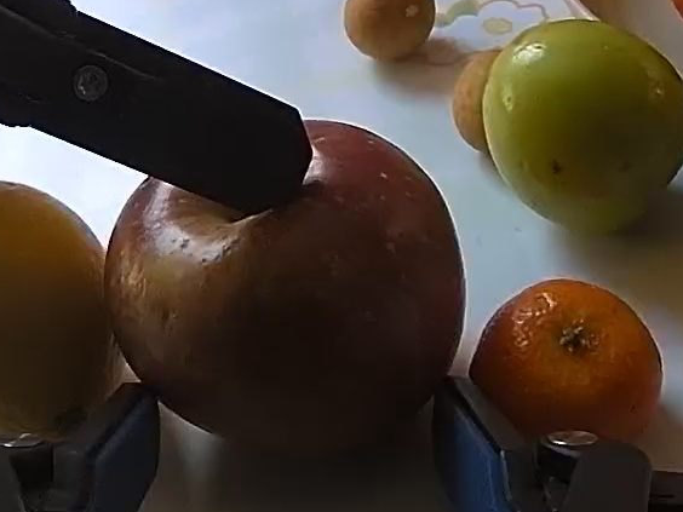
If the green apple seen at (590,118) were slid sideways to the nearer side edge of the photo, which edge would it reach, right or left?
right
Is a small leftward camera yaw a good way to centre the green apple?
no
